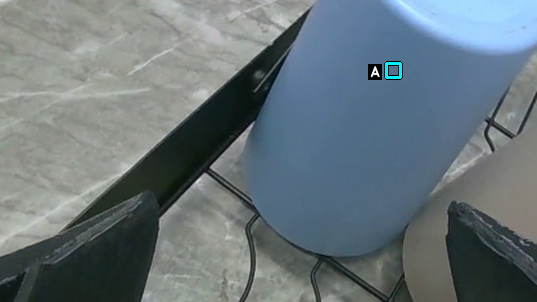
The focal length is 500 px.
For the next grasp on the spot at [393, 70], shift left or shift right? right
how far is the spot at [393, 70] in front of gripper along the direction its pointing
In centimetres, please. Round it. approximately 2 cm
